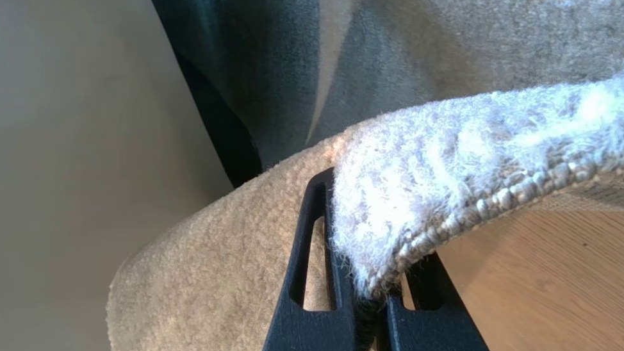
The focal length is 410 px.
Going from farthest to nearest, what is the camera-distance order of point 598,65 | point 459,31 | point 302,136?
point 302,136 → point 459,31 → point 598,65

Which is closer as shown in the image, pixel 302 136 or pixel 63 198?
pixel 63 198

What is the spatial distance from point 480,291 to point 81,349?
369mm

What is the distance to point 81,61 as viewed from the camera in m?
0.221

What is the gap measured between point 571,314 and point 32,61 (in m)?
0.384

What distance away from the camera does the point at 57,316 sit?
30.3cm

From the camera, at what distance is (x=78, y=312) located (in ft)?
1.041

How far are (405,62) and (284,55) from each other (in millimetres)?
143

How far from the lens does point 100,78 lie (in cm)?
23.3

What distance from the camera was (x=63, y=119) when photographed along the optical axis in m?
0.231

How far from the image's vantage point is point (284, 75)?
0.411m

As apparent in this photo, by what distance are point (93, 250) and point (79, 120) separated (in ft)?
0.343

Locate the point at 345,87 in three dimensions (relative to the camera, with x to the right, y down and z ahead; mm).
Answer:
(28, -72, 346)

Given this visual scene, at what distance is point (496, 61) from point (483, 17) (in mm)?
25

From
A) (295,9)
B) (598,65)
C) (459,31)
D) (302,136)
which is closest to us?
(598,65)

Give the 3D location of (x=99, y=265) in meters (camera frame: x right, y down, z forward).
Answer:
(-0.157, 0.067, 0.307)

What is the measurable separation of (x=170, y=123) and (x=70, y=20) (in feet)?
0.301

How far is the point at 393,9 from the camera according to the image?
0.261 metres

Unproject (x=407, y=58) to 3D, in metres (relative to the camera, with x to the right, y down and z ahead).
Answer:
(0.064, -0.077, 0.276)

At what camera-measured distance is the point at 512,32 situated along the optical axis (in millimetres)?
210

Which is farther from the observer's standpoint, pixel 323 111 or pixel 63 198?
pixel 323 111

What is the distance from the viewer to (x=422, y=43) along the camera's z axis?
10.20 inches

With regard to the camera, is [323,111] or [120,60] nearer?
[120,60]
